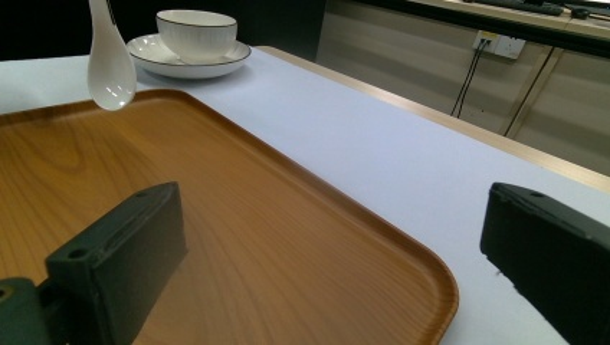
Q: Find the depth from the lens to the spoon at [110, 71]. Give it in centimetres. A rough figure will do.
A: 26 centimetres.
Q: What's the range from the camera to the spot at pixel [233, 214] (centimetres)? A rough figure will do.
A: 23 centimetres.
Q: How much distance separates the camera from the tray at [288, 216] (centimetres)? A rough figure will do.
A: 24 centimetres.
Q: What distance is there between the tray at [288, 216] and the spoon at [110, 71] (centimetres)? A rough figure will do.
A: 19 centimetres.
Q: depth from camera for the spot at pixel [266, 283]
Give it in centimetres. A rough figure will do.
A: 19 centimetres.
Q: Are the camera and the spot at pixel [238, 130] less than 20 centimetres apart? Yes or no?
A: No.
